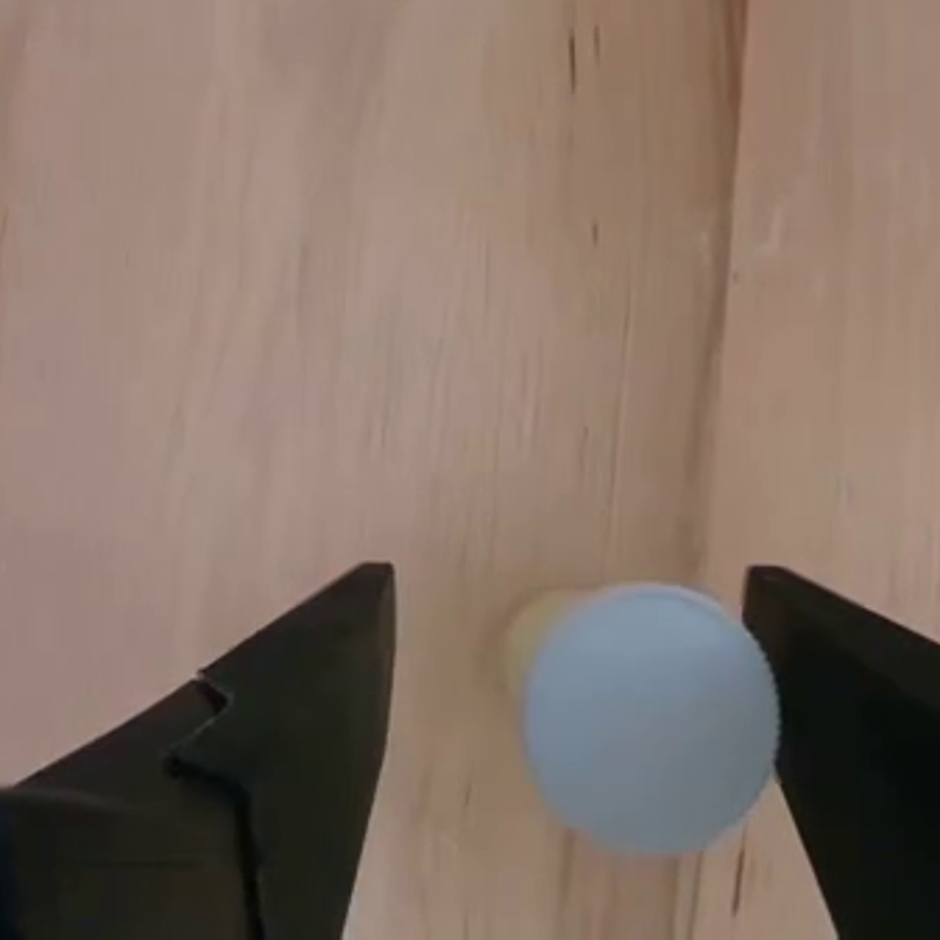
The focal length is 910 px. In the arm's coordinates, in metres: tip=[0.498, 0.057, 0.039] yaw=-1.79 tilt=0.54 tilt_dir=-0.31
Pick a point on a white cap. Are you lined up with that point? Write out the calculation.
White cap: at (648, 701)
Where the gripper would land: (582, 597)
Gap right in the picture ≈ 0.003 m
Gap up in the picture ≈ -0.010 m
Picture right, in the arm's axes = (cos(yaw), sin(yaw)) = (cos(-1.79), sin(-1.79)) = (-0.217, -0.976)
Picture up, in the arm's axes = (-sin(yaw), cos(yaw)) = (0.976, -0.217)
Move = gap right × picture right + gap up × picture up = 0.003 × (-0.217, -0.976) + (-0.010) × (0.976, -0.217) = (-0.010, -0.001) m
Goal = tip + move = (0.498, 0.057) + (-0.010, -0.001) = (0.488, 0.056) m
Distance to move = √((-0.010)² + (-0.001)²) = 0.010 m
Lined up (within 0.02 m)? 0.010 < 0.02, so yes
